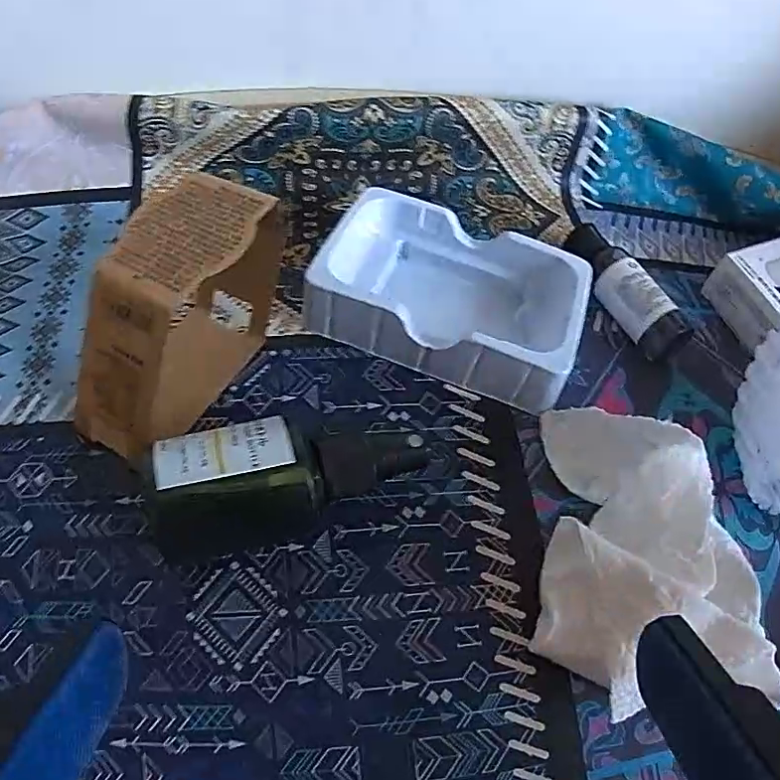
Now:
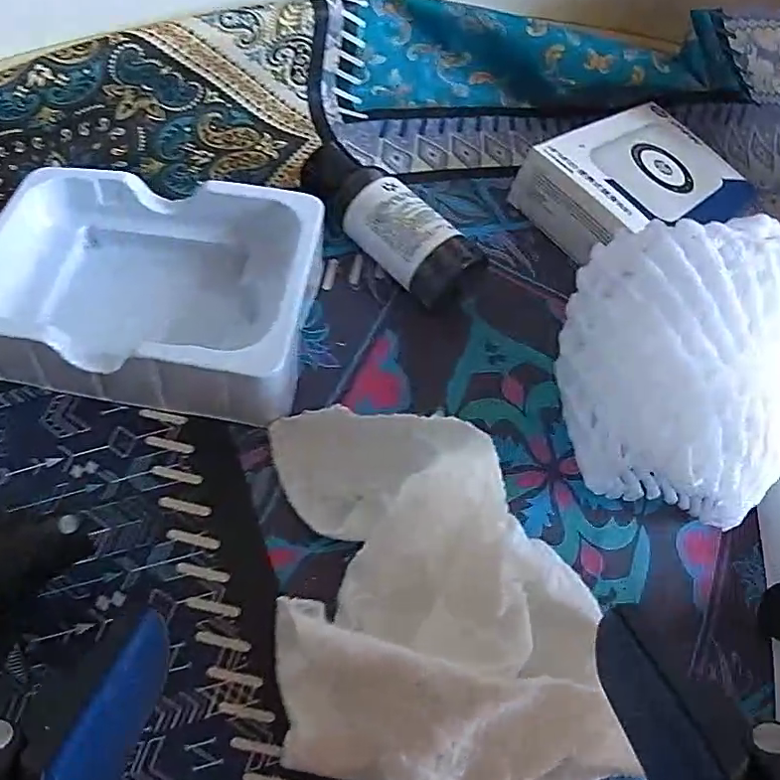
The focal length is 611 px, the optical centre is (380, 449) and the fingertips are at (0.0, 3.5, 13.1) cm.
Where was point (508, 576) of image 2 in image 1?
[708, 529]
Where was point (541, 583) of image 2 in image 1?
[723, 543]
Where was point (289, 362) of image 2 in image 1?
[569, 370]
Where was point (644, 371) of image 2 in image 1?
out of view
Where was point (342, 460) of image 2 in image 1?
[591, 445]
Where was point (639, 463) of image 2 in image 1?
out of view
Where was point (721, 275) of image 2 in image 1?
out of view
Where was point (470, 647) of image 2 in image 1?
[680, 571]
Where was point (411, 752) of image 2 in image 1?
[629, 645]
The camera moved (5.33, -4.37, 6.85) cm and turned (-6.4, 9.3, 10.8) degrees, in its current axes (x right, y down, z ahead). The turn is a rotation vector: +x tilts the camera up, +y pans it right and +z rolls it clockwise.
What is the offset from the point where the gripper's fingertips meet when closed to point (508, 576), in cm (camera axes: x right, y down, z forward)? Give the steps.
Match in image 1: (708, 529)
Lens distortion: noticeable, but triangulation still works here
Corrected for the turn = (708, 529) rotated by (6.4, -9.3, -10.8) degrees = (591, 408)
Parallax in y = 408 - 576 = -168 px
Pixels from centre = 408 - 449 = -41 px
Depth = (focal length × move down - pixels from centre × move ahead) / parallax = (611 × (-4.37) - (-41) × 6.85) / (-168) = (-2670.07 - (-280.85)) / (-168) = -2389.22 / (-168) = 14.2 cm
Right of the camera = (x - centre x) × depth / focal length = (508 - 380) × 14.2 / 611 = 3.0 cm
Down from the camera = (y - centre y) × depth / focal length = (576 - 449) × 14.2 / 611 = 3.0 cm
Offset = (right, down, depth) - fingertips = (3.0, 3.0, 14.2) - (0.0, 3.5, 13.1) = (3.0, -0.5, 1.1) cm
Between the fingers? maybe
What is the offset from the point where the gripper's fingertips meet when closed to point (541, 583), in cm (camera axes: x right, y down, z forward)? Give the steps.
Match in image 1: (723, 543)
Lens distortion: noticeable, but triangulation still works here
Corrected for the turn = (723, 543) rotated by (6.4, -9.3, -10.8) degrees = (606, 418)
Parallax in y = 418 - 583 = -165 px
Pixels from centre = 418 - 449 = -31 px
Depth = (focal length × move down - pixels from centre × move ahead) / parallax = (611 × (-4.37) - (-31) × 6.85) / (-165) = (-2670.07 - (-212.35)) / (-165) = -2457.72 / (-165) = 14.9 cm
Right of the camera ≈ 4.1 cm
Down from the camera ≈ 3.4 cm
Offset = (right, down, depth) - fingertips = (4.1, 3.4, 14.9) - (0.0, 3.5, 13.1) = (4.1, -0.1, 1.8) cm
Between the fingers? no
